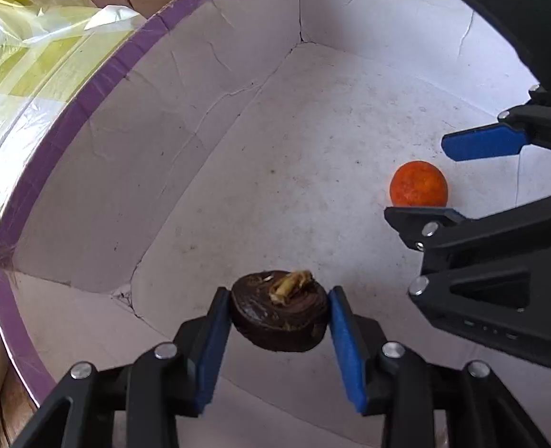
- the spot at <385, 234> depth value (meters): 0.178
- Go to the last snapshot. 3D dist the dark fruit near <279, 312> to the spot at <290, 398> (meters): 0.087
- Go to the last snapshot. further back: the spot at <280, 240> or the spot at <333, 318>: spot at <280, 240>
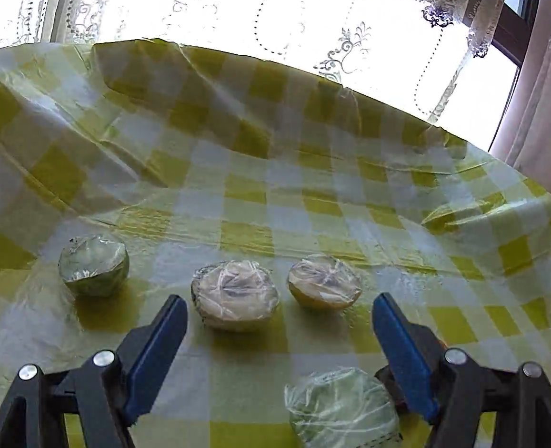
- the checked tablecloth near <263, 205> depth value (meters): 0.379
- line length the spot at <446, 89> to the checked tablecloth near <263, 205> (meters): 0.507
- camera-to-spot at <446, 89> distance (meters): 0.527
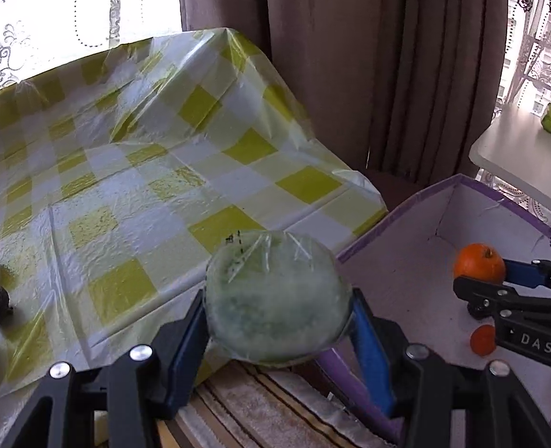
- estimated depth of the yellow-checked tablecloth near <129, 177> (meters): 0.352
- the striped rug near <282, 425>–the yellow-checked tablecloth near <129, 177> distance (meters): 0.337
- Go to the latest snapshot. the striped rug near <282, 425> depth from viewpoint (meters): 0.154
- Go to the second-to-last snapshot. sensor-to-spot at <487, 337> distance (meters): 0.256
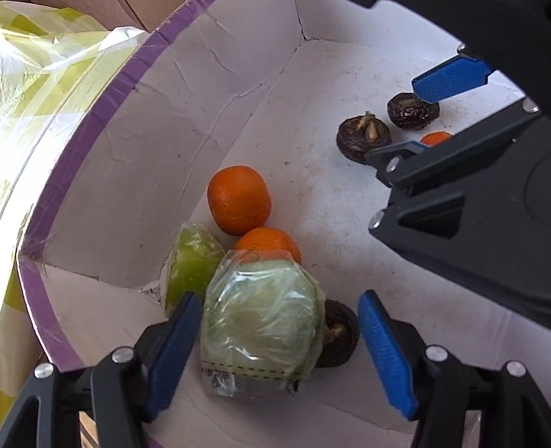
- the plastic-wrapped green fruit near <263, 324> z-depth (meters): 0.101
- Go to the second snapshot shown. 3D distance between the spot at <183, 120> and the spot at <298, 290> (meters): 0.334
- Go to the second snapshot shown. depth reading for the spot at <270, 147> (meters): 0.473
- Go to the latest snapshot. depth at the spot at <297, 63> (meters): 0.245
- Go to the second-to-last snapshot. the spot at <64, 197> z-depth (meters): 0.325
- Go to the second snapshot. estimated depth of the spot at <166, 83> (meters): 0.413
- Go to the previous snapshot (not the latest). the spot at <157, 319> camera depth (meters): 0.199
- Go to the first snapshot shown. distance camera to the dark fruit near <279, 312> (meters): 0.100
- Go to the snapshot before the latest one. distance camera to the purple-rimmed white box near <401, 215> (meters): 0.296
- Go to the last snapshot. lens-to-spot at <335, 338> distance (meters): 0.137
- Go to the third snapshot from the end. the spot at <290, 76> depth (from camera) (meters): 0.478
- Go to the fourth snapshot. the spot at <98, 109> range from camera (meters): 0.123
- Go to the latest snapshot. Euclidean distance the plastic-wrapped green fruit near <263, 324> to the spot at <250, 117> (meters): 0.183
